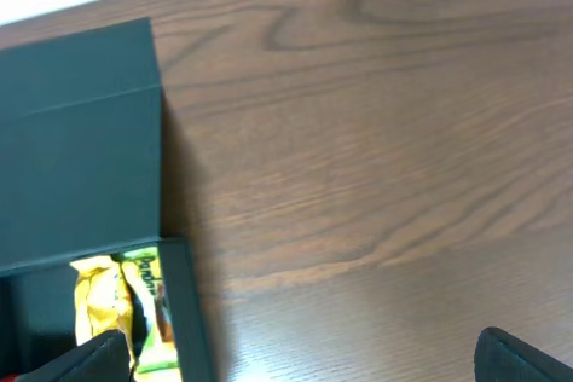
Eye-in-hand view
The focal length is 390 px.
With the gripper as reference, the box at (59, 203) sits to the left.
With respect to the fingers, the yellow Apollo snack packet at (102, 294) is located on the left.
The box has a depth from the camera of 0.355 meters.
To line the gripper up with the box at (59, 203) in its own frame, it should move 0.217 meters to the left and 0.066 meters down.
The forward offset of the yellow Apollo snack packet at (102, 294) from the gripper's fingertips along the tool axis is 0.232 meters.
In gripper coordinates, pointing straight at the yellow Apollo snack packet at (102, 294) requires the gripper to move down.
